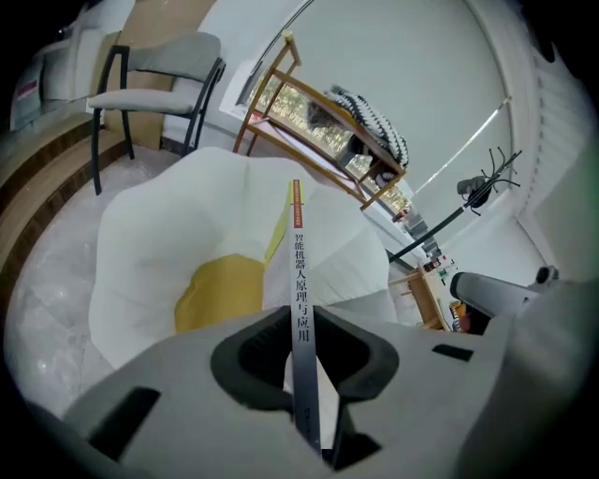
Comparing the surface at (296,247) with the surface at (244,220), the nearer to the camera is the surface at (296,247).
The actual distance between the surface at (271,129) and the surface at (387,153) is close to 54 centimetres.
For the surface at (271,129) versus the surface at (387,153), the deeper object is the surface at (271,129).
